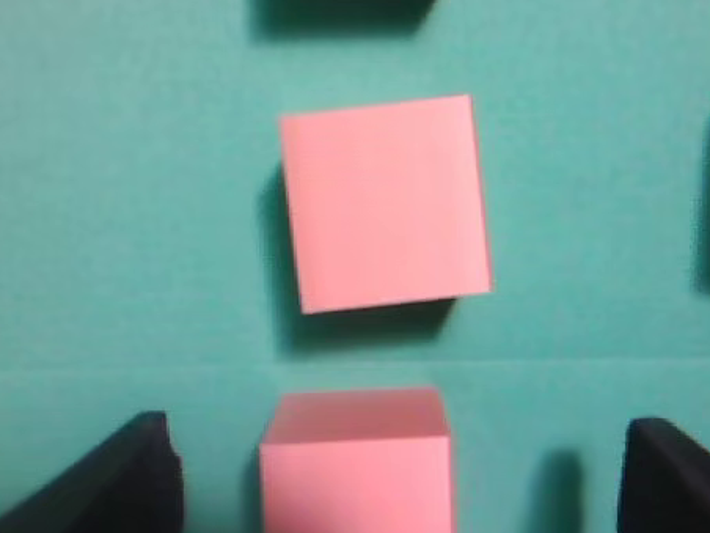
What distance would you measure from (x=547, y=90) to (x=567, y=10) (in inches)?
0.58

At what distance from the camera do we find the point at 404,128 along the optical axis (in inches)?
4.35

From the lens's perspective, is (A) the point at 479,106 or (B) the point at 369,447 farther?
(A) the point at 479,106

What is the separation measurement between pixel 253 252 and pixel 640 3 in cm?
8.4

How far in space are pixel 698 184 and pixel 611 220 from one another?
0.017m

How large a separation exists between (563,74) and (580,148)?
14mm

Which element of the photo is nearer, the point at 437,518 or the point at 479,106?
the point at 437,518

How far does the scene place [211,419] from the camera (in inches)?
5.87

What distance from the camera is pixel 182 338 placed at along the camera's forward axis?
148mm

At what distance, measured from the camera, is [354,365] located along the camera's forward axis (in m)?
0.147

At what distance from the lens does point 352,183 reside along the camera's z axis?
112mm

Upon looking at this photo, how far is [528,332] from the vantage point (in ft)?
0.476

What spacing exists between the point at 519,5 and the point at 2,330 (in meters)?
0.113

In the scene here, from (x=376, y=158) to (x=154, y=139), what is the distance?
0.170ft

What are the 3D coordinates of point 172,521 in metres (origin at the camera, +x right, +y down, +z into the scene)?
(-0.027, 0.037, 0.117)

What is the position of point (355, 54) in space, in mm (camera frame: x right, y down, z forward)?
(0, -39, 140)

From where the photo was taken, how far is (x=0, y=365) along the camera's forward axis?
5.90 inches

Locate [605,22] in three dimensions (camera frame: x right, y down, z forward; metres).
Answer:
(0.046, -0.044, 0.137)

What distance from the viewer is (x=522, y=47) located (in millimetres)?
138

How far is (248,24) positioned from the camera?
0.141m

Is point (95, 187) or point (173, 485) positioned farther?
point (95, 187)
